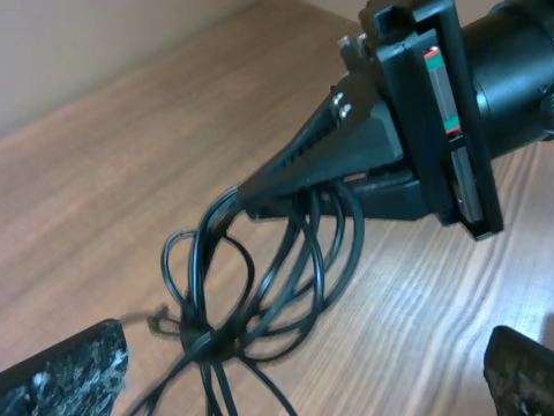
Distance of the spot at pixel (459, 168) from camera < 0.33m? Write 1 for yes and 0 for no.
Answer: 1
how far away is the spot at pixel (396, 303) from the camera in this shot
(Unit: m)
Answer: Approx. 0.415m.
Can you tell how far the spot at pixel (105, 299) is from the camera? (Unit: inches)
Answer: Approx. 16.1in.
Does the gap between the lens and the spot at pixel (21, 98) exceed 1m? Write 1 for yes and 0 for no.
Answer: 0
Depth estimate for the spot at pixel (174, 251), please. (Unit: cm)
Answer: Approx. 44.8cm.
